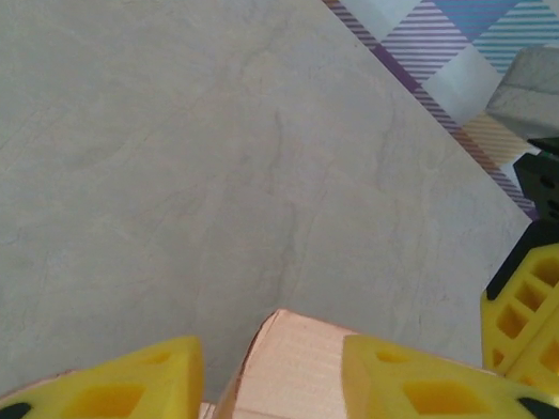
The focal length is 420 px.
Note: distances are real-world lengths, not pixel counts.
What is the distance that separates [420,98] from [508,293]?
53.2 cm

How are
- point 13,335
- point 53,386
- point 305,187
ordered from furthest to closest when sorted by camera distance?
point 305,187
point 13,335
point 53,386

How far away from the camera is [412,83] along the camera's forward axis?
0.633 meters

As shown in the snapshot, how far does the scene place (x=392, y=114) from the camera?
0.508 m

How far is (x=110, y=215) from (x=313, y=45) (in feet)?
1.084

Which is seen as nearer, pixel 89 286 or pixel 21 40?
pixel 89 286

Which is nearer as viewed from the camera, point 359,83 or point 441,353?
point 441,353

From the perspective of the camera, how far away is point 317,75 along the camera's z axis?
454 millimetres

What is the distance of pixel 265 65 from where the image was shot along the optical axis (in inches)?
16.09

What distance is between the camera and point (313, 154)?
1.269ft

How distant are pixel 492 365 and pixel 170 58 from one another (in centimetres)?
30.8

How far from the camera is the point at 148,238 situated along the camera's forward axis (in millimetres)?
258

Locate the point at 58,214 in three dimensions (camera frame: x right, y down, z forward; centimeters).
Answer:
(-12.6, 0.3, 23.4)

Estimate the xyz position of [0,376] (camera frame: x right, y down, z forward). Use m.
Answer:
(-0.127, 0.076, 0.187)

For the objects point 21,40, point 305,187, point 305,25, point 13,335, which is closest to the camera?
point 13,335

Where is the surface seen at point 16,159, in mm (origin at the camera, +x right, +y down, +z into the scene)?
(-151, -28, 234)

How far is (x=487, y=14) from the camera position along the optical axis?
53.9 centimetres

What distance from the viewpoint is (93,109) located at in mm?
277

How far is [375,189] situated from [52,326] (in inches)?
12.01

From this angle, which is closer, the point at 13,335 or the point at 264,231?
the point at 13,335

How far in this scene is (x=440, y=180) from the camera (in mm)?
498

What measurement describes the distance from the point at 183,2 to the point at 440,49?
379mm

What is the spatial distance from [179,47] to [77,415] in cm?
33.8
